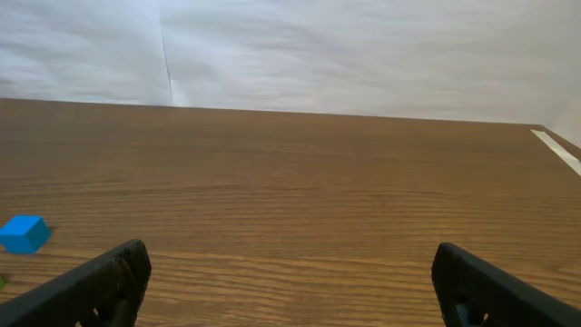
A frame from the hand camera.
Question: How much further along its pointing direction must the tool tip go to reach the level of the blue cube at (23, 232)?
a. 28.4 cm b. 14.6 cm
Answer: b.

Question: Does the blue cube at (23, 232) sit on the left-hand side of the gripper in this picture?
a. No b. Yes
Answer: b.

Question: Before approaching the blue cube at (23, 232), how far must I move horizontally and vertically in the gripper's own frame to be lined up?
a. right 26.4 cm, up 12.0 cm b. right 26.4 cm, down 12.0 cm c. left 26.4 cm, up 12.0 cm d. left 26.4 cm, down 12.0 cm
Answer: d.

